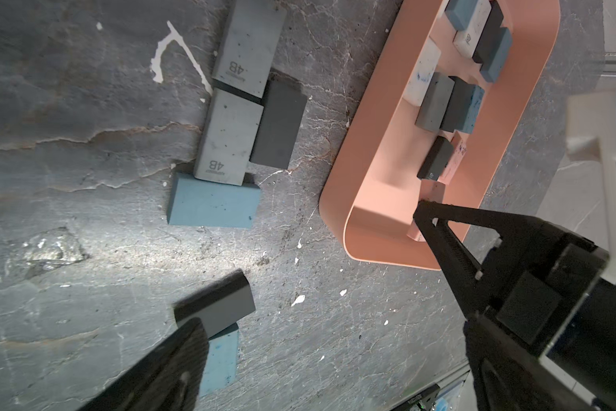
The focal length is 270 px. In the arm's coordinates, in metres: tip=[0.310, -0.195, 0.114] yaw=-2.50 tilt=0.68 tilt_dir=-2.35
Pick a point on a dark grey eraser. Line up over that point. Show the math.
Dark grey eraser: at (284, 102)
Where the gripper would land: (245, 229)
Gap right in the picture ≈ 0.031 m
Gap up in the picture ≈ 0.068 m
Picture right, in the arm's axes = (cos(yaw), sin(yaw)) = (cos(-2.50), sin(-2.50)) = (-0.801, -0.598)
Picture up, in the arm's axes = (-sin(yaw), cos(yaw)) = (0.598, -0.801)
Move = gap right × picture right + gap up × picture up = 0.031 × (-0.801, -0.598) + 0.068 × (0.598, -0.801) = (0.016, -0.073) m
Goal = tip + move = (0.310, -0.195) + (0.016, -0.073) = (0.326, -0.268) m
Distance to move = √(0.016² + (-0.073)²) = 0.075 m
Lined up before moving (within 0.02 m)? 0.075 ≥ 0.02, so no
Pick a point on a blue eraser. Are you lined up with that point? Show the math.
Blue eraser: at (205, 204)
Where the gripper would land: (245, 229)
Gap right in the picture ≈ -0.019 m
Gap up in the picture ≈ 0.022 m
Picture right, in the arm's axes = (cos(yaw), sin(yaw)) = (cos(-2.50), sin(-2.50)) = (-0.801, -0.598)
Picture up, in the arm's axes = (-sin(yaw), cos(yaw)) = (0.598, -0.801)
Move = gap right × picture right + gap up × picture up = -0.019 × (-0.801, -0.598) + 0.022 × (0.598, -0.801) = (0.028, -0.006) m
Goal = tip + move = (0.310, -0.195) + (0.028, -0.006) = (0.338, -0.201) m
Distance to move = √(0.028² + (-0.006)²) = 0.029 m
Lined up (within 0.02 m)? 0.029 ≥ 0.02, so no
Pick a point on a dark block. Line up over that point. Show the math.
Dark block: at (489, 38)
Where the gripper would land: (245, 229)
Gap right in the picture ≈ 0.242 m
Gap up in the picture ≈ 0.110 m
Picture right, in the arm's axes = (cos(yaw), sin(yaw)) = (cos(-2.50), sin(-2.50)) = (-0.801, -0.598)
Picture up, in the arm's axes = (-sin(yaw), cos(yaw)) = (0.598, -0.801)
Move = gap right × picture right + gap up × picture up = 0.242 × (-0.801, -0.598) + 0.110 × (0.598, -0.801) = (-0.128, -0.233) m
Goal = tip + move = (0.310, -0.195) + (-0.128, -0.233) = (0.182, -0.428) m
Distance to move = √((-0.128)² + (-0.233)²) = 0.266 m
Lined up before moving (within 0.02 m)? 0.266 ≥ 0.02, so no
